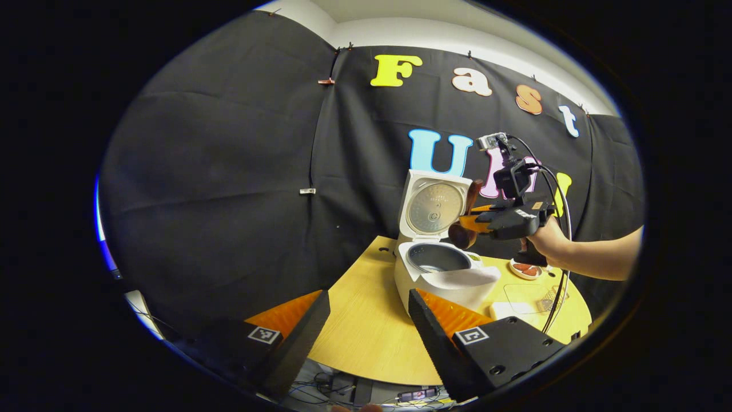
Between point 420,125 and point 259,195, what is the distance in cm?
84.2

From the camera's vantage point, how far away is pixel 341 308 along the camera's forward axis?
42.2cm

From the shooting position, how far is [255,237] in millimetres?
677

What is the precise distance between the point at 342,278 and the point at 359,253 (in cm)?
50.2

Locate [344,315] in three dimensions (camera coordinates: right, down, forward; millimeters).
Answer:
(-58, 307, 399)

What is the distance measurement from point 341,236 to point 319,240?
12.9cm

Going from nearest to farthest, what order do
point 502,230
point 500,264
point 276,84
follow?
point 502,230
point 276,84
point 500,264

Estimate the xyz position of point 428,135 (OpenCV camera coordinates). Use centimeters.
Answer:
(30.7, -42.5, 81.3)

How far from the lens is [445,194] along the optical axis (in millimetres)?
528

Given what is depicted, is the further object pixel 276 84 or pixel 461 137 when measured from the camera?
pixel 461 137

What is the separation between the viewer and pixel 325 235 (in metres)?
1.042

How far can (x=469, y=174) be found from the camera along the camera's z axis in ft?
2.631

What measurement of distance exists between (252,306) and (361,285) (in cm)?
62.0

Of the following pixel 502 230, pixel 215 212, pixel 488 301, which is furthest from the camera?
pixel 215 212

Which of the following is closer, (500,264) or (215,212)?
(215,212)

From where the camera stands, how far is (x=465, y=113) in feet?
2.366

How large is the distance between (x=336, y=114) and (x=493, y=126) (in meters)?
0.859

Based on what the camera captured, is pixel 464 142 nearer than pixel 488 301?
No

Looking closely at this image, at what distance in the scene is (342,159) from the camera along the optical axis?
0.938 metres

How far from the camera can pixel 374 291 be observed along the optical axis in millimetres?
514

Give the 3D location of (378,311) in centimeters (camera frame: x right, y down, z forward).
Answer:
(3.2, 31.1, 42.5)

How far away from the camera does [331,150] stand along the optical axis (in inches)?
36.33

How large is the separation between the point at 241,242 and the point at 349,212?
0.591 meters
